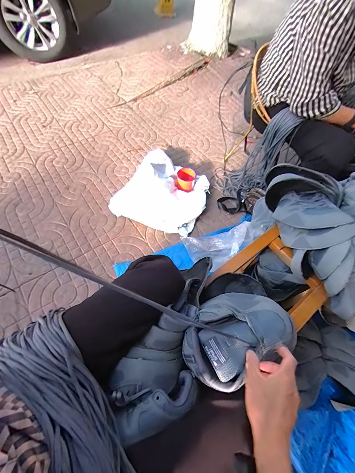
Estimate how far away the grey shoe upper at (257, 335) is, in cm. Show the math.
Edges: (189, 368), (278, 304)
Actual size ≈ 21.2 cm
Size in the image = √((278 − 189)² + (368 − 304)²) = 110 px
Focal length ≈ 210 px
Distance from the camera = focal length × actual size / size in the image = 210 × 21.2 / 110 = 40.5 cm
